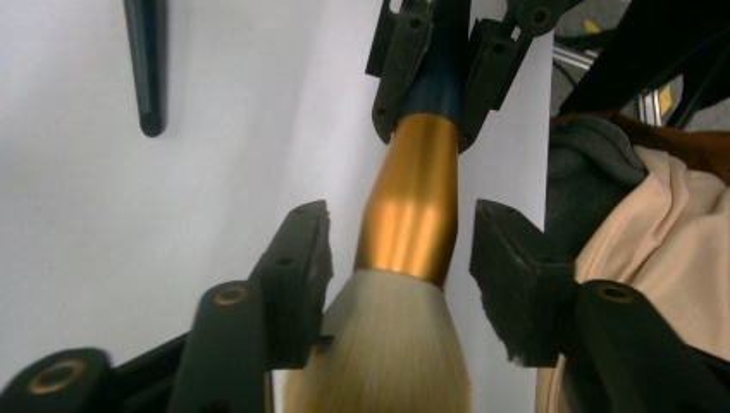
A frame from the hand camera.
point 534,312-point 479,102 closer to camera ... Point 534,312.
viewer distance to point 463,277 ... 7.2in.
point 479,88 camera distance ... 4.3in.
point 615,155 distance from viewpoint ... 10.1in.
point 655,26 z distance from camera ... 13.5in.
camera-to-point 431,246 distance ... 3.4in.
